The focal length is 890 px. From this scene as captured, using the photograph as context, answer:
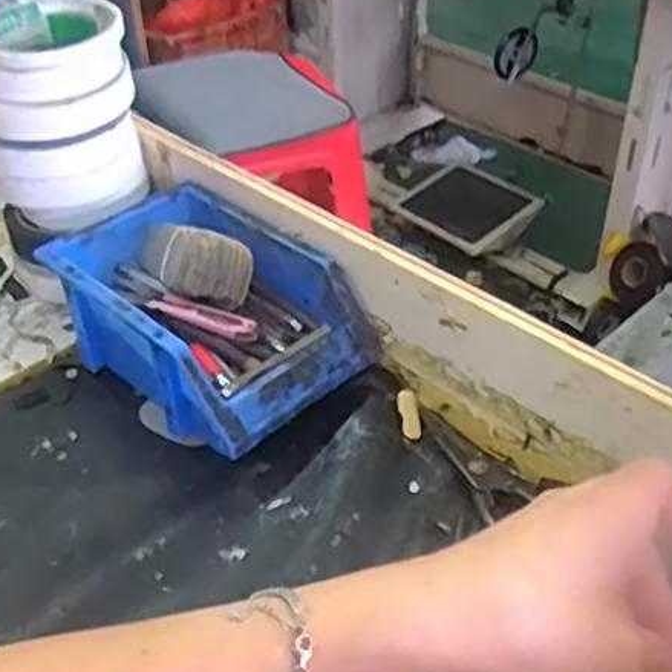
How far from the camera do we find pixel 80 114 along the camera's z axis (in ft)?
1.88

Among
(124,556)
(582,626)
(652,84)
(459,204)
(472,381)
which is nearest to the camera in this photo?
(582,626)

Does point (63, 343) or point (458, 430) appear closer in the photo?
point (458, 430)

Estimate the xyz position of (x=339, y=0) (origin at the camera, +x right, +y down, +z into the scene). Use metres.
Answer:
(0.009, -0.870, 2.330)

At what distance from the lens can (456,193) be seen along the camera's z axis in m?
2.30

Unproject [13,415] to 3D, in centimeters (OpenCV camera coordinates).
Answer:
(-20.0, 5.0, 55.6)

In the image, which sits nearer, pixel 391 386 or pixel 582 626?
pixel 582 626

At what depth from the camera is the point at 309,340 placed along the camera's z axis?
53.6 cm

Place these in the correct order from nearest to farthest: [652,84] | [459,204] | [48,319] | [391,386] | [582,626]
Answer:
[582,626] → [391,386] → [48,319] → [652,84] → [459,204]

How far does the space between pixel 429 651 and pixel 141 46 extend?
2.26 meters

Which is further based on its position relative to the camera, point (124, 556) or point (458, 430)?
point (458, 430)

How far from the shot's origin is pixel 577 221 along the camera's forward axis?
8.420 feet

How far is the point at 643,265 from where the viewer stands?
1.75 meters

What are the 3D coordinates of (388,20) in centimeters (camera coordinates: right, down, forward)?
(14.7, -88.7, 251.9)

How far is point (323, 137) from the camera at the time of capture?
170.8cm

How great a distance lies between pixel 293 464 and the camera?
0.51 metres

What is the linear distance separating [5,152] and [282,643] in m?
0.45

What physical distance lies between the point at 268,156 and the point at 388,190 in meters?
0.72

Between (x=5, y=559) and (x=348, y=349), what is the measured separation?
0.22 m

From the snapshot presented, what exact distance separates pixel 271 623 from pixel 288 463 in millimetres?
259

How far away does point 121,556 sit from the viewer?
460 mm

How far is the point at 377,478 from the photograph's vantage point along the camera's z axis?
495 millimetres

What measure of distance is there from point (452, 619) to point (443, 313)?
26.7 centimetres
